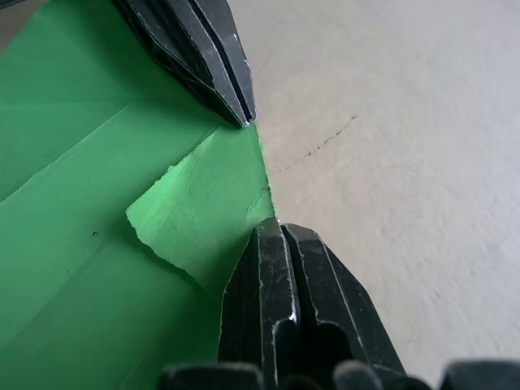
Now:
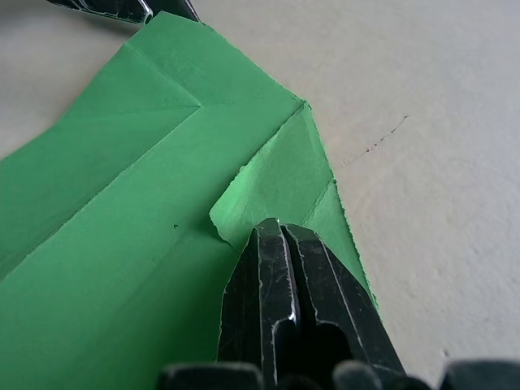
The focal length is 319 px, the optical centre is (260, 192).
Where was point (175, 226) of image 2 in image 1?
[94, 233]
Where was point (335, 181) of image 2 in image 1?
[269, 188]
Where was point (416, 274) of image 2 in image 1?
hidden
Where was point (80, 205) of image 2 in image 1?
out of view
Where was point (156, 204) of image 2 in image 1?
[74, 209]
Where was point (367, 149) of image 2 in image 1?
[309, 153]
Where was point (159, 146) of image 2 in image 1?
[84, 143]
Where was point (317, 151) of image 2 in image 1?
[255, 154]
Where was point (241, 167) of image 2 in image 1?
[170, 167]
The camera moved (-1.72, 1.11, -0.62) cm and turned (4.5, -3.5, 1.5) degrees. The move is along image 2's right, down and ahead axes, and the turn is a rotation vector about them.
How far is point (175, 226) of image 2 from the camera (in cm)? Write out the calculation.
Same point in image 1: (94, 233)
Lens distortion: small
Without the rotation = (94, 233) rotated by (-4.5, 3.5, -1.5) degrees = (117, 261)
Parallax in x = 117 − 175 = -58 px
Pixels from centre = 117 − 260 = -143 px
Depth = (focal length × move right − pixels from centre × move ahead) / parallax = (319 × (-1.72) − (-143) × (-0.62)) / (-58) = (-548.68 − 88.66) / (-58) = -637.34 / (-58) = 11.0 cm
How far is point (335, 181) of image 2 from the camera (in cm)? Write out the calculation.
Same point in image 1: (269, 188)
Lens distortion: small
Without the rotation = (269, 188) rotated by (-4.5, 3.5, -1.5) degrees = (289, 213)
Parallax in x = 289 − 335 = -46 px
Pixels from centre = 289 − 260 = 29 px
Depth = (focal length × move right − pixels from centre × move ahead) / parallax = (319 × (-1.72) − 29 × (-0.62)) / (-46) = (-548.68 − (-17.98)) / (-46) = -530.7 / (-46) = 11.5 cm
